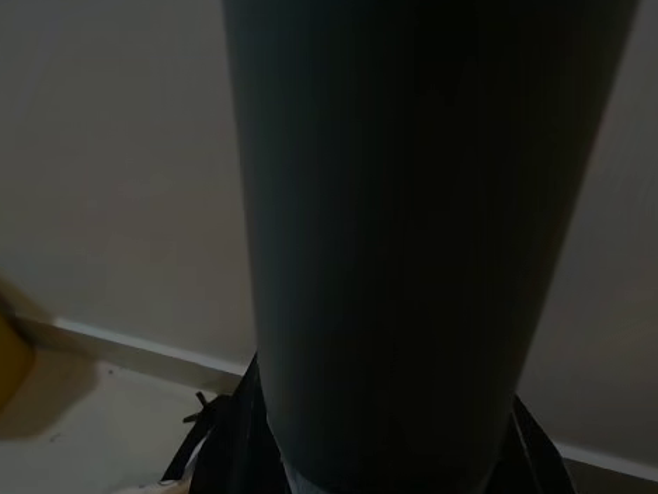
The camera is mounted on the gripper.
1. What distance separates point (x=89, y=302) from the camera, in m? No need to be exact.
0.85m.
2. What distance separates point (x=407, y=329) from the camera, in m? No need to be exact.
0.05m.
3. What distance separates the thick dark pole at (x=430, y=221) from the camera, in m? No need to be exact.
0.05m.
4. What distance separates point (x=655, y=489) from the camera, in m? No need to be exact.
0.60m.
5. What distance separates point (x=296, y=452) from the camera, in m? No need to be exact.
0.06m.
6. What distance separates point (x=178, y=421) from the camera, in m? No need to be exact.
0.86m.
